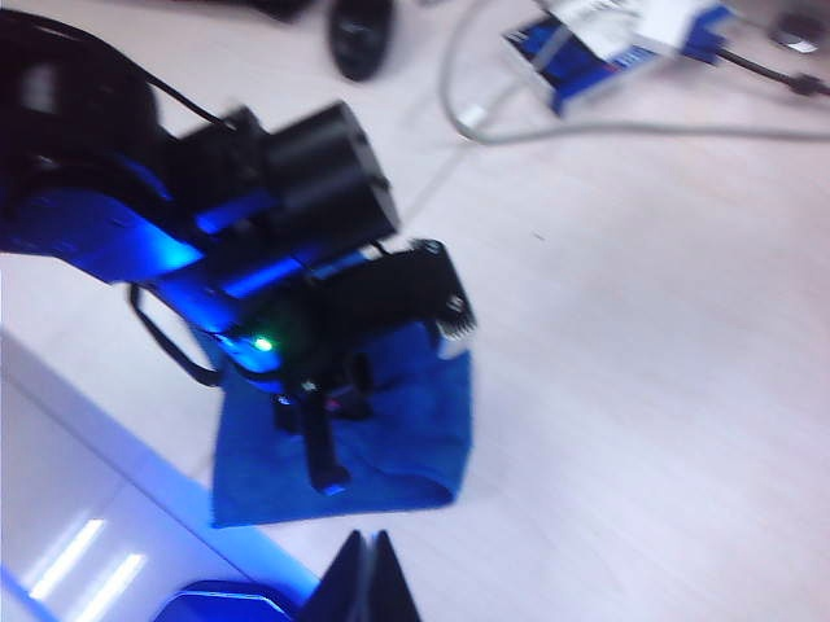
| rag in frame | YES |
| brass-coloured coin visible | NO |
